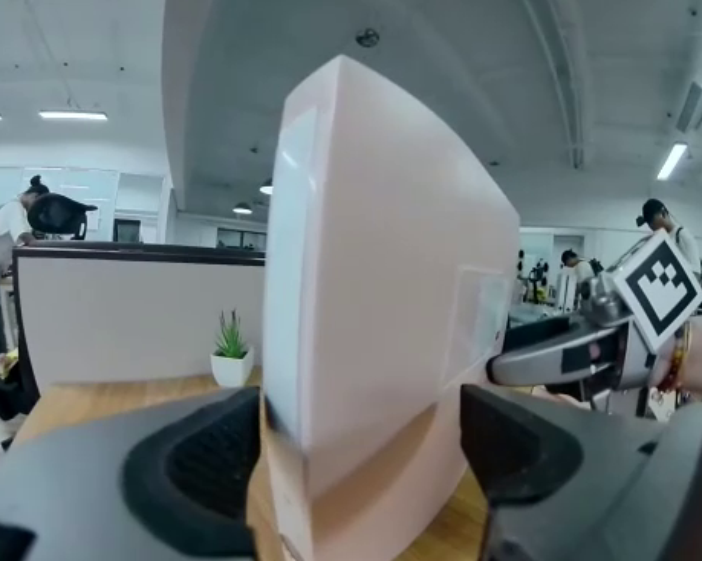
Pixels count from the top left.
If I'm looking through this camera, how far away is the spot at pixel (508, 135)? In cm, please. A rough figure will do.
311 centimeters
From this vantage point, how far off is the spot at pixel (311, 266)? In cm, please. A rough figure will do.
7 centimeters
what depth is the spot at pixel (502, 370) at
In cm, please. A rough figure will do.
14 centimeters
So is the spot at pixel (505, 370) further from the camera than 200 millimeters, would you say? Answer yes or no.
no
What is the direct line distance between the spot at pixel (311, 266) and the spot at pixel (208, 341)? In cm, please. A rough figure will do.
47 centimeters
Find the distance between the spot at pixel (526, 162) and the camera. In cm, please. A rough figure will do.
372 centimeters
